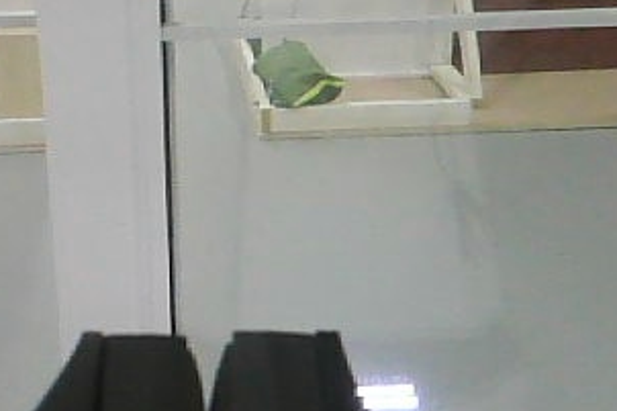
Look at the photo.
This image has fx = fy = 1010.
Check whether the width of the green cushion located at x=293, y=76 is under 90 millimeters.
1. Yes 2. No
1. Yes
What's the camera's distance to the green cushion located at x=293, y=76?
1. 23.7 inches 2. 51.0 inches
1. 23.7 inches
